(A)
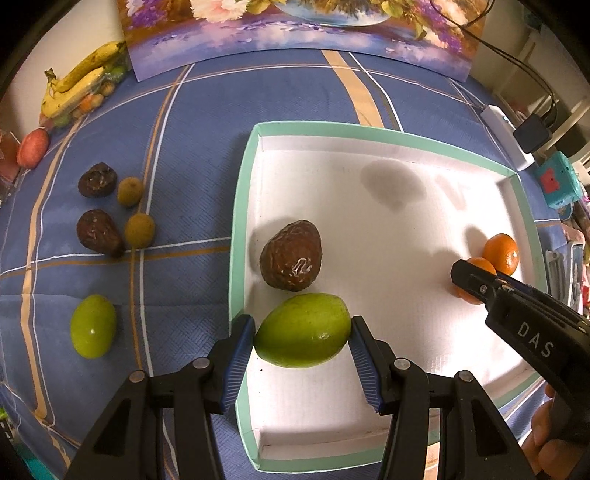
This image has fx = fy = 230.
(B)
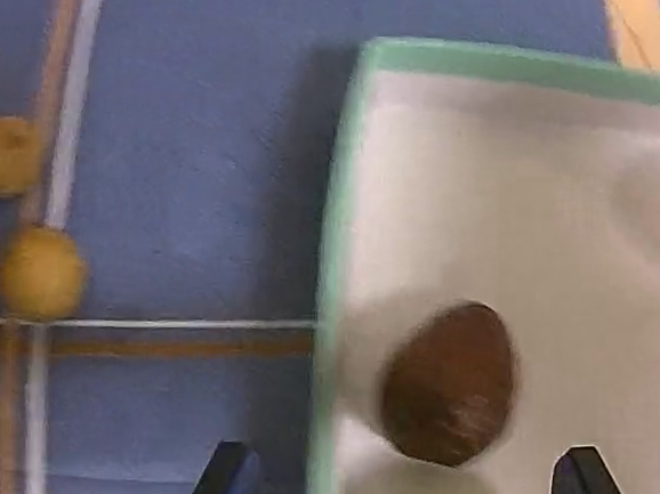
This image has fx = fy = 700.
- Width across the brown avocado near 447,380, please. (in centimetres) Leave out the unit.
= 4.1
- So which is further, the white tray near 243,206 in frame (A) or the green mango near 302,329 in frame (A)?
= white tray
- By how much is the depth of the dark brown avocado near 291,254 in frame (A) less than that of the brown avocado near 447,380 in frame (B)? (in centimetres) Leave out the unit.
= 4.8
